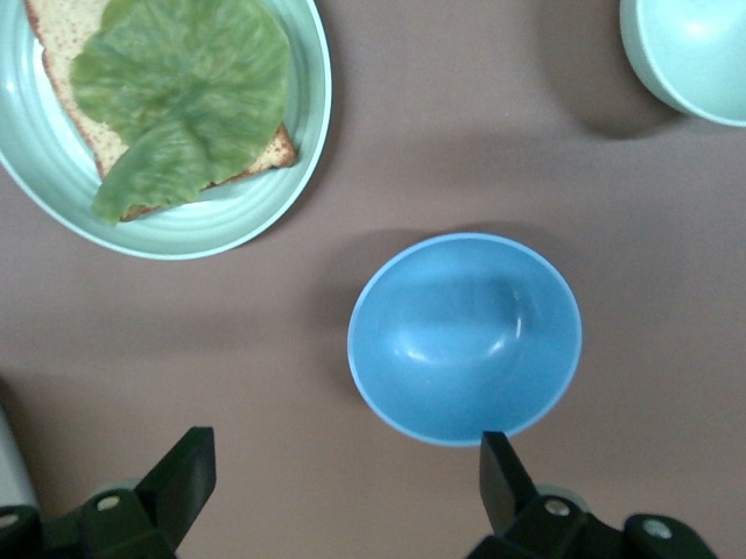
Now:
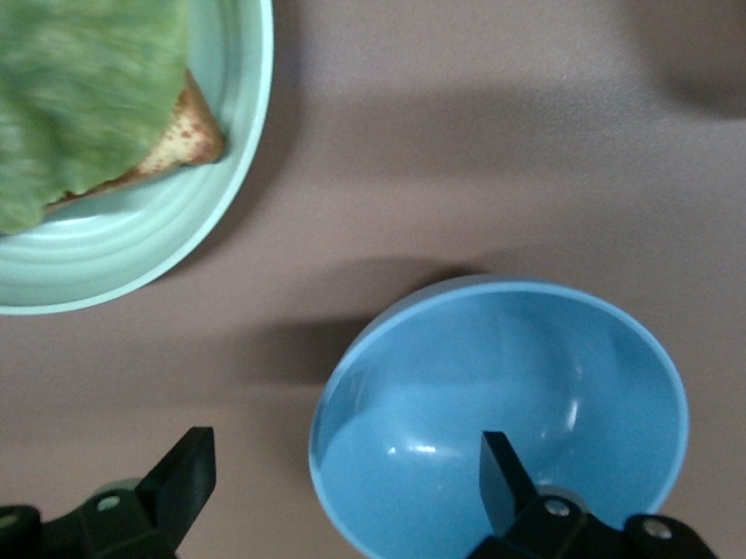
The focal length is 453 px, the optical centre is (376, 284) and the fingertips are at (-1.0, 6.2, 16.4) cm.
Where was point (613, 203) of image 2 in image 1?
[543, 194]
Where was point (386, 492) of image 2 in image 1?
[395, 380]
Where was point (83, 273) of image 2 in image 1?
[202, 236]
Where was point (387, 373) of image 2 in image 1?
[395, 301]
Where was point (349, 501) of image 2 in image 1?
[371, 383]
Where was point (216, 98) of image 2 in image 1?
[292, 128]
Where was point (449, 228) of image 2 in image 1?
[436, 210]
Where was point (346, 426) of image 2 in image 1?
[370, 336]
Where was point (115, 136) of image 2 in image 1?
[237, 151]
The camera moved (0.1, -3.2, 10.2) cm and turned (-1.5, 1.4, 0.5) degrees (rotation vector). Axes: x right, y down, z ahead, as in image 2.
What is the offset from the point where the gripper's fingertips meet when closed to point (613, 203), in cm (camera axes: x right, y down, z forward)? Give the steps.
Same point in image 1: (543, 194)
Lens distortion: small
Corrected for the turn = (543, 194) rotated by (1.5, -1.4, -0.5) degrees = (531, 181)
Disparity in x = 531 - 613 = -82 px
Pixels from centre = 531 - 376 = 155 px
Depth = (focal length * move right - pixels from centre * move ahead) / disparity = (453 * 0.1 - 155 * 10.2) / (-82) = (45.3 - 1581) / (-82) = -1535.7 / (-82) = 18.7 cm
Right of the camera = (x - centre x) * depth / focal length = (613 - 376) * 18.7 / 453 = 9.8 cm
Down from the camera = (y - centre y) * depth / focal length = (203 - 284) * 18.7 / 453 = -3.3 cm
From the fingertips = (right, down, depth) - fingertips = (9.8, -3.3, 18.7) - (-1.0, 6.2, 16.4) = (10.8, -9.5, 2.3) cm
Between the fingers? no
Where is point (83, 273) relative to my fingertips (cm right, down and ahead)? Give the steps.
Same point in image 1: (202, 236)
Lens distortion: small
Corrected for the turn = (202, 236) rotated by (1.5, -1.4, -0.5) degrees = (188, 225)
Disparity in x = 188 - 83 = 105 px
Pixels from centre = 188 - 376 = -188 px
Depth = (focal length * move right - pixels from centre * move ahead) / disparity = (453 * 0.1 - (-188) * 10.2) / 105 = (45.3 - (-1917.6)) / 105 = 1962.9 / 105 = 18.7 cm
Right of the camera = (x - centre x) * depth / focal length = (83 - 376) * 18.7 / 453 = -12.1 cm
Down from the camera = (y - centre y) * depth / focal length = (273 - 284) * 18.7 / 453 = -0.5 cm
From the fingertips = (right, down, depth) - fingertips = (-12.1, -0.5, 18.7) - (-1.0, 6.2, 16.4) = (-11.1, -6.7, 2.3) cm
Between the fingers? no
